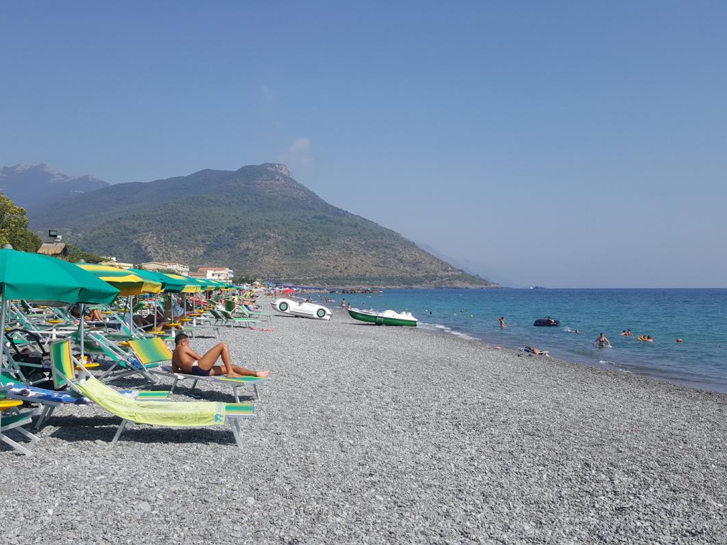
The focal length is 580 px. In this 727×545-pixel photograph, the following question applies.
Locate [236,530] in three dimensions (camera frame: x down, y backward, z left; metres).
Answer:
(1.66, -3.73, 0.81)

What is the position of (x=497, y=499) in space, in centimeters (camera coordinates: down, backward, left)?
(178, -462, -105)

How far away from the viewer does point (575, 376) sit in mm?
13202

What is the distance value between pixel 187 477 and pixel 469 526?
2.20 metres

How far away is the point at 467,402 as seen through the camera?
8486 mm

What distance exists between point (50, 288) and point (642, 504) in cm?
517

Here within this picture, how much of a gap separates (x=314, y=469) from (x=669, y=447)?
428 cm

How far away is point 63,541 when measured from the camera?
135 inches

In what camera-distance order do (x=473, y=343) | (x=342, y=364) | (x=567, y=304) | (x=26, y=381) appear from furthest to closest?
(x=567, y=304) > (x=473, y=343) > (x=342, y=364) > (x=26, y=381)

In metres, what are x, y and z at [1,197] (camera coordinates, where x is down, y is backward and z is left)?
(-5.40, -41.30, 26.08)

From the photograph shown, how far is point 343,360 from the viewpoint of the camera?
41.3ft

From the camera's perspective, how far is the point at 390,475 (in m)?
5.01

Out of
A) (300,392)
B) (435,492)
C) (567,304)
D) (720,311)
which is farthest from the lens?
(567,304)

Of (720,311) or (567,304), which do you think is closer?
(720,311)

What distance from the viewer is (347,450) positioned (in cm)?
564

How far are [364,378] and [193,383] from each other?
3.05 meters

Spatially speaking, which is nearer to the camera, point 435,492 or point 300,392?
point 435,492

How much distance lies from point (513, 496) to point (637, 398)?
6770 mm

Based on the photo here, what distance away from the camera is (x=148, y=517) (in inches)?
150

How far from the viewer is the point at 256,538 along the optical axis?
365 cm

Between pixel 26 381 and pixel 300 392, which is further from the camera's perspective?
pixel 300 392

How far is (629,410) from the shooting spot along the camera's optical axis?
908 cm

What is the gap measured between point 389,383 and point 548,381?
3815mm
